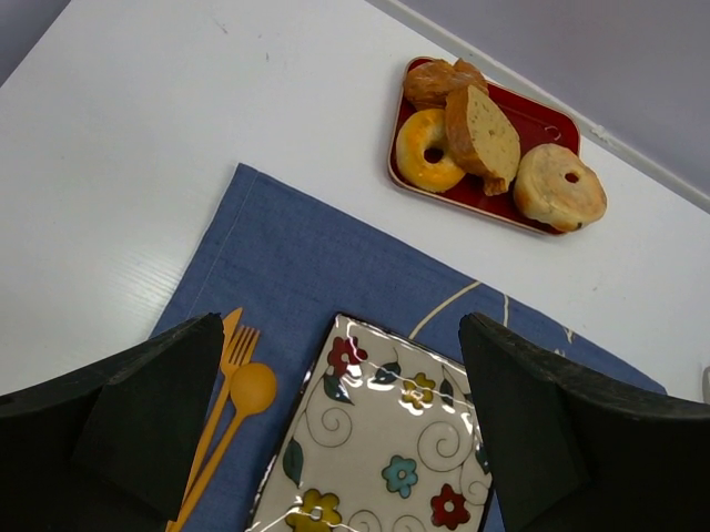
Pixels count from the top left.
The surface at [250, 473] and the surface at [601, 48]: distance, in cm? Reply in plain English. -> That's roughly 58.2 cm.
how far is the surface at [524, 461] from the surface at [637, 61] in real life
(in cm) Reply in plain English. -> Just about 56.1 cm.
Need depth of the surface at [250, 473] from the camera. (in cm) Reply in plain English. -> Maybe 37.4 cm.
Tell me if the surface at [637, 61] is beyond 33 cm from the camera. -> yes
distance from camera to the surface at [685, 177], in cm? Reply in plain English. -> Roughly 60.1 cm from the viewpoint.
For the log: distance between the surface at [63, 242] and the surface at [99, 339], in cm? Reply in plain English. -> ~9.0 cm
